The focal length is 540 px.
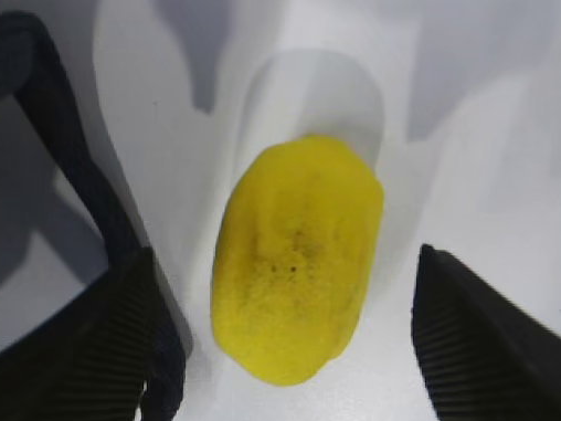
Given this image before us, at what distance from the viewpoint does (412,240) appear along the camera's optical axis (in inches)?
6.69

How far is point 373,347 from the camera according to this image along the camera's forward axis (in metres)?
0.18

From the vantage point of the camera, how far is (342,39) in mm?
157

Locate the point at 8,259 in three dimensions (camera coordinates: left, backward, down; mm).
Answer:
(97, -197, 17)

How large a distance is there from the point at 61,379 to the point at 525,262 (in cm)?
13.7

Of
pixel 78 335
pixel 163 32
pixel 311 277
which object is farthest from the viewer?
pixel 163 32

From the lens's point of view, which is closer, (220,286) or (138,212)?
(220,286)

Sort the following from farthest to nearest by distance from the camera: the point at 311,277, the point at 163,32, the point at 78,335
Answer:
the point at 163,32 > the point at 311,277 > the point at 78,335

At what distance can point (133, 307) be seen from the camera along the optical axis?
10.5 centimetres

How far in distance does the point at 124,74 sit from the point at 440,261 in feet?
0.38

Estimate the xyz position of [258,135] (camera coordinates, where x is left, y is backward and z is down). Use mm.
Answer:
(7, -169, -24)

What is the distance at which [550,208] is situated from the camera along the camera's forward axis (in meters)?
0.16

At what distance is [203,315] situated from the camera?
7.53 inches

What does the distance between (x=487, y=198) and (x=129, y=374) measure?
0.367 feet

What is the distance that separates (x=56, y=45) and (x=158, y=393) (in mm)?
122

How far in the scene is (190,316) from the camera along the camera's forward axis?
0.19m

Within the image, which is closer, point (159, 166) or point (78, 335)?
point (78, 335)

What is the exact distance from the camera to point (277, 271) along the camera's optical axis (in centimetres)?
13.3

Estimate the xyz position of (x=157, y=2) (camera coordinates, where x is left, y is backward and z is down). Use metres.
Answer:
(0.038, -0.164, -0.064)

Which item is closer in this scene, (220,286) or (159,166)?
(220,286)

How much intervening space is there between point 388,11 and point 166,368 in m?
0.14

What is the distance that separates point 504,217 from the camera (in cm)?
16.3
